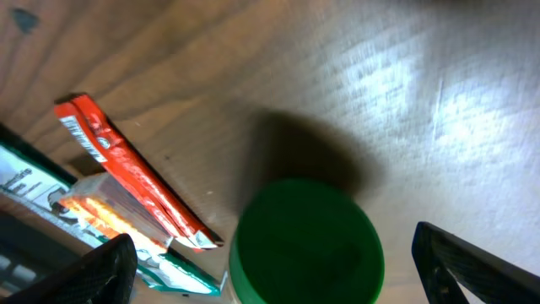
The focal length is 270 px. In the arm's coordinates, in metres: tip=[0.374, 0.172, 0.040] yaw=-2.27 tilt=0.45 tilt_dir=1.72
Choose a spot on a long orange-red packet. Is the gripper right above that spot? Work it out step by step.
Long orange-red packet: at (79, 113)
Where the gripper would land: (300, 153)
Offset right in the image ≈ -0.125 m
Offset up in the image ≈ 0.001 m
Image right, in the arm's axes = (cos(yaw), sin(yaw)) = (cos(-2.27), sin(-2.27)) = (-0.644, -0.765)
Image up, in the arm's axes = (-sin(yaw), cos(yaw)) = (0.765, -0.644)
Move = offset right * image right + offset up * image up = -0.125 * (-0.644, -0.765) + 0.001 * (0.765, -0.644) = (0.081, 0.095) m
Goal = tip + move = (0.374, 0.172) + (0.081, 0.095) = (0.455, 0.267) m
Length of the move = sqrt(0.081^2 + 0.095^2) = 0.125 m
Lined up (within 0.02 m)? 0.125 >= 0.02, so no
